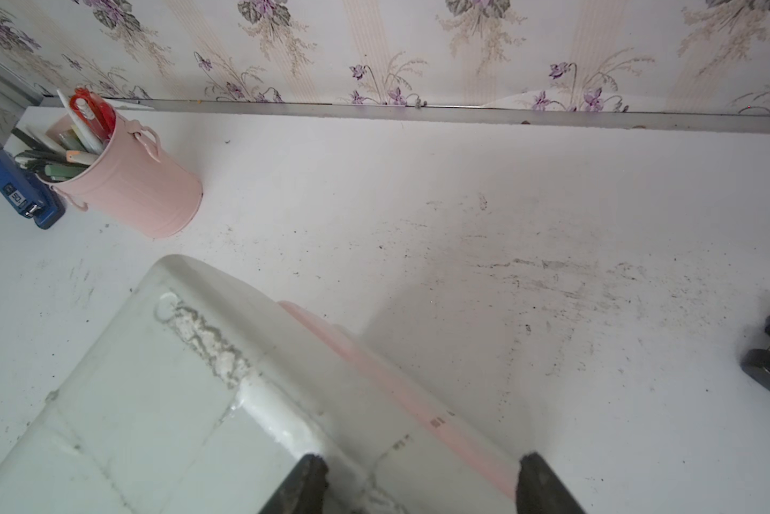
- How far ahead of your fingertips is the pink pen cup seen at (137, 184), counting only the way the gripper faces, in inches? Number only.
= 12.1
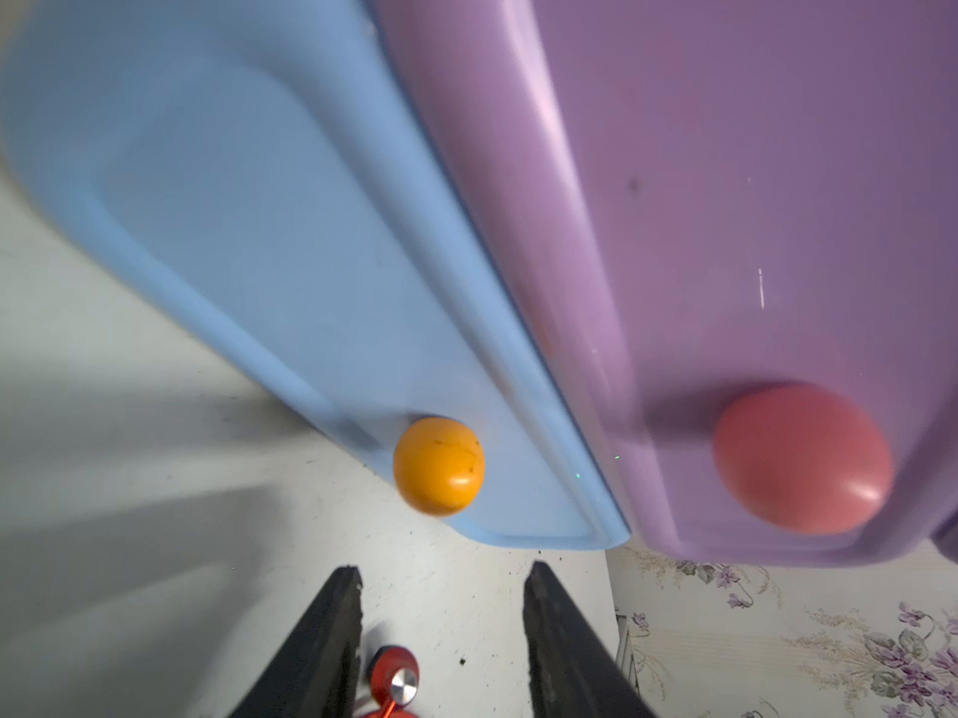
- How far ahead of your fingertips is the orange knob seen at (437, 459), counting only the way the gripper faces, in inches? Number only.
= 0.5
